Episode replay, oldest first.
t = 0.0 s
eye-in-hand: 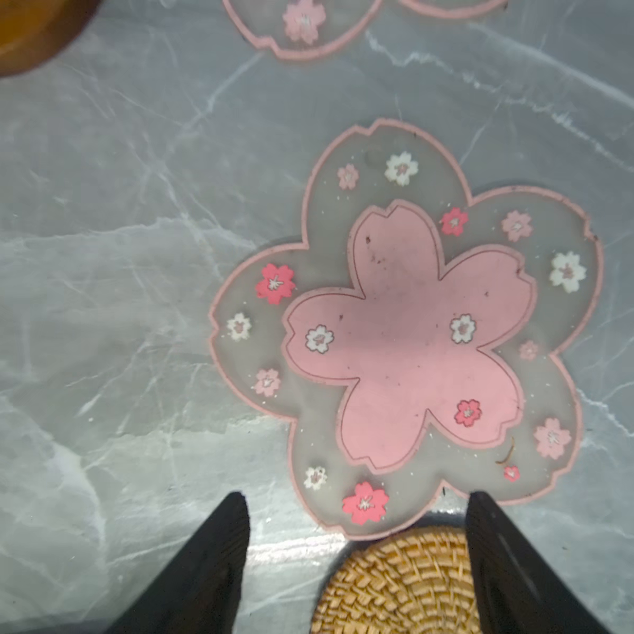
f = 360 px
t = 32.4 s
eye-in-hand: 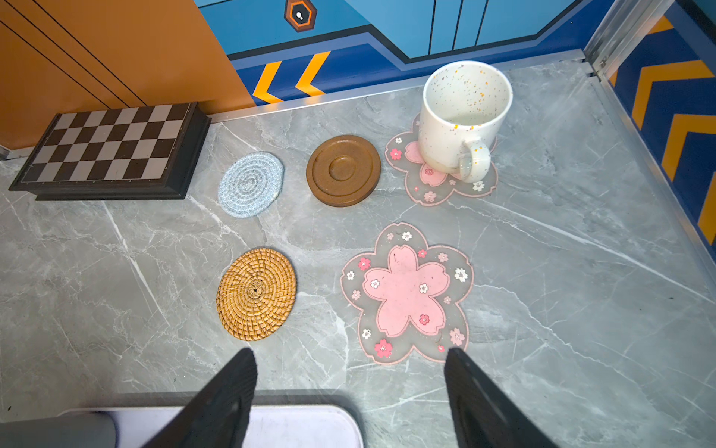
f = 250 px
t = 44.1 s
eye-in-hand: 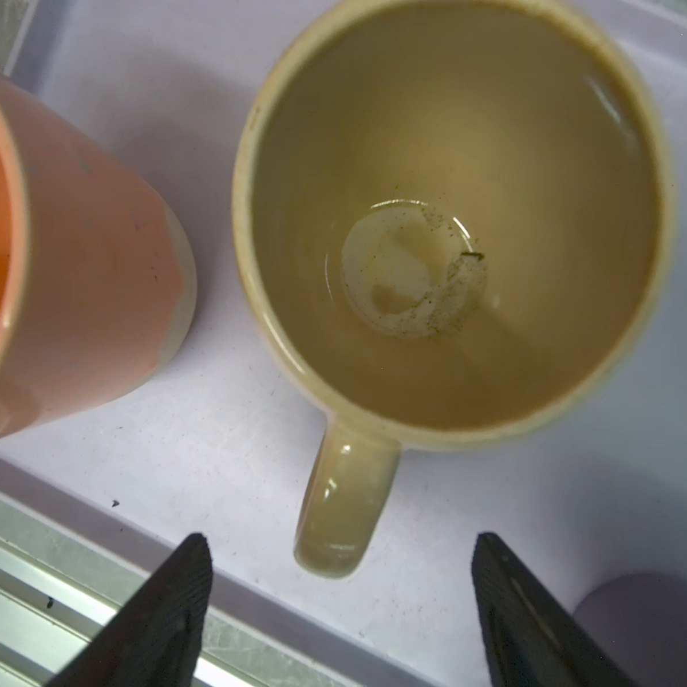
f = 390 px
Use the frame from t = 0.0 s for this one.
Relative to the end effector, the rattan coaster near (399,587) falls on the right.
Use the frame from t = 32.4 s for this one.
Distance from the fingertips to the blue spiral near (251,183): 34.2 centimeters.
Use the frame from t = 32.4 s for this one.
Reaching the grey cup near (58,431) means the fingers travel 29.2 centimeters left, 20.1 centimeters down and 7.0 centimeters forward.
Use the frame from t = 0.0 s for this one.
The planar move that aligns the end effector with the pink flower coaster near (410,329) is 2.0 centimeters right and 1.7 centimeters up.
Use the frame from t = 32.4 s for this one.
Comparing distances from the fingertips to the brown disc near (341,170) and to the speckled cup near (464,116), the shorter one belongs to the brown disc.
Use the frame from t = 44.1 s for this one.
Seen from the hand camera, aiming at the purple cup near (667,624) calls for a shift down.
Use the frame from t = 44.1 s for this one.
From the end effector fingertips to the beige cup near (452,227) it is 11.1 centimeters.
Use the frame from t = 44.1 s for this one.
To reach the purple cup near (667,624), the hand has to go right.
